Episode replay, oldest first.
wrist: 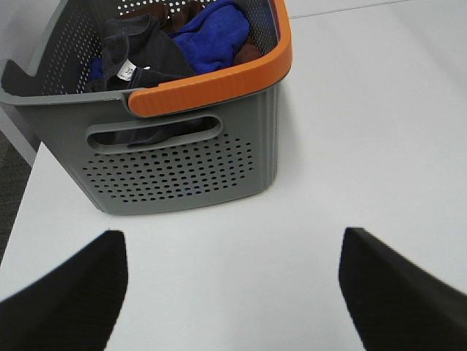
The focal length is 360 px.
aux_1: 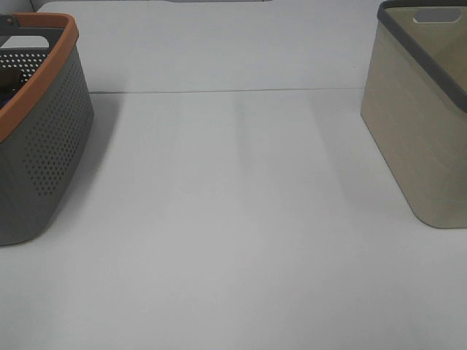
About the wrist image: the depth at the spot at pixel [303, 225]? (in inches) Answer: I'd say 16.2 inches.
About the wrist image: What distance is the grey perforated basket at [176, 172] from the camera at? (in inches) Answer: 14.7 inches from the camera.
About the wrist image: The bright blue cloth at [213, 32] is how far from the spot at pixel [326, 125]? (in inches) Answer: Around 8.4 inches, point to point.
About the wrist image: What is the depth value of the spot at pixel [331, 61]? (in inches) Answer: Close to 23.4 inches.
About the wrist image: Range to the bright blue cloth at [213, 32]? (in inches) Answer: 20.5 inches.
